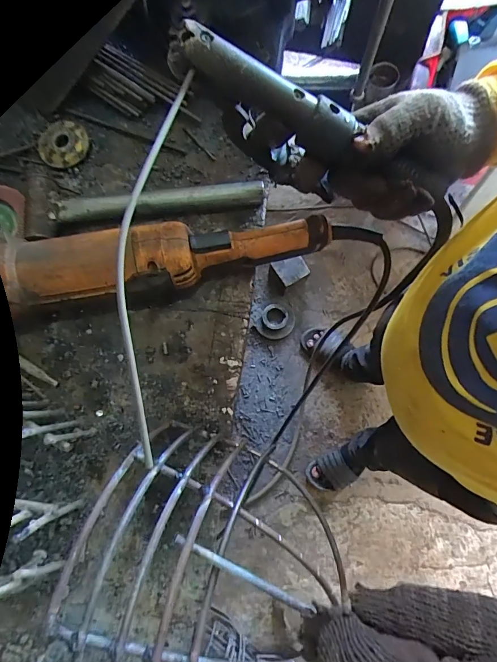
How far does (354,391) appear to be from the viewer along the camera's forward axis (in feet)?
4.030

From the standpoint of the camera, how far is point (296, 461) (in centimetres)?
117.4

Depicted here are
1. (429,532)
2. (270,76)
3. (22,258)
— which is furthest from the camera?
(429,532)

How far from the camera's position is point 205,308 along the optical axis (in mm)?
378

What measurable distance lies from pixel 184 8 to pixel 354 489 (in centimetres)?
118.9

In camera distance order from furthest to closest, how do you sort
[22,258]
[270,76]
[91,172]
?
[91,172] → [22,258] → [270,76]

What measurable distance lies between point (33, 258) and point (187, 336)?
149 mm

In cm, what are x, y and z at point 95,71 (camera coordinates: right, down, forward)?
(-16.4, -27.8, 40.4)

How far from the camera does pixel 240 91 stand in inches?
10.60

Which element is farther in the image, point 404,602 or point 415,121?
point 415,121

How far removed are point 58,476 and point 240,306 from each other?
22.7cm

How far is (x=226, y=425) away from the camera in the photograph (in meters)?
0.344

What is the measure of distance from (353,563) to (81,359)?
1.098 meters

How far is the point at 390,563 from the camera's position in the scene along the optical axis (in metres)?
1.112

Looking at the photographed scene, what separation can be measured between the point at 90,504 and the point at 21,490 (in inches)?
2.49

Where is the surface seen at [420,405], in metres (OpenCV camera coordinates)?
(0.141, 0.062, 0.309)

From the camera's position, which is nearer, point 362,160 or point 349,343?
point 362,160

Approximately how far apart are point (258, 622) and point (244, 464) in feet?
1.418

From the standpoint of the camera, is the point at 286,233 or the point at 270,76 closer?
the point at 270,76

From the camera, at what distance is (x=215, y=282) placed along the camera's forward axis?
381 mm

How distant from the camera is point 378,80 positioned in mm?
1018

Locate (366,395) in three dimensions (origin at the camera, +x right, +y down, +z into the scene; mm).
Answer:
(383, 210, 1223)

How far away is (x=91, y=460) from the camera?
34.2 cm
